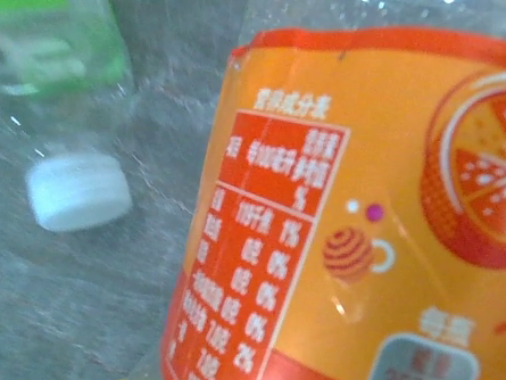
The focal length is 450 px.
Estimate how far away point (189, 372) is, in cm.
6.1
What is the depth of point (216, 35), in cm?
21.8
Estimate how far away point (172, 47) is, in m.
0.211
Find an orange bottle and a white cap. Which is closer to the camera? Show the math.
Orange bottle: pixel (393, 267), depth ≈ 4.9 cm
White cap: pixel (80, 190), depth ≈ 14.9 cm
Compare the depths: 4.9 < 14.9
Closer to the camera: orange bottle
